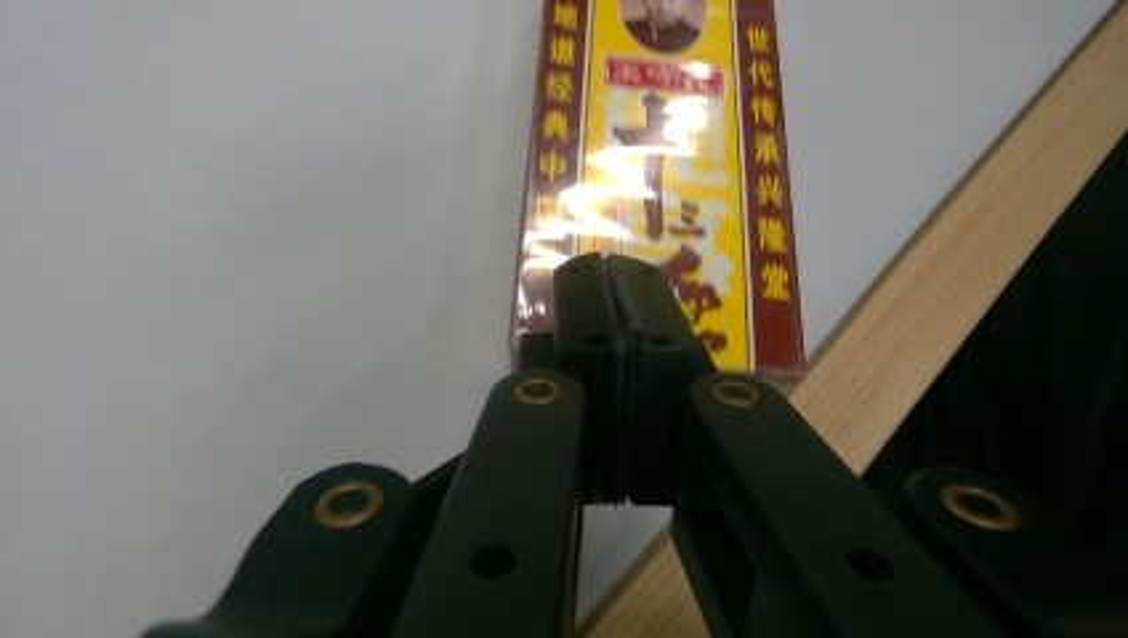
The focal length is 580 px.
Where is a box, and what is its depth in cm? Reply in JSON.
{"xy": [661, 187], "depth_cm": 12.3}
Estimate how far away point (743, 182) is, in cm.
12.5
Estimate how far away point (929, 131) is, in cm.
16.6
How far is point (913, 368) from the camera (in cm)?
14.2
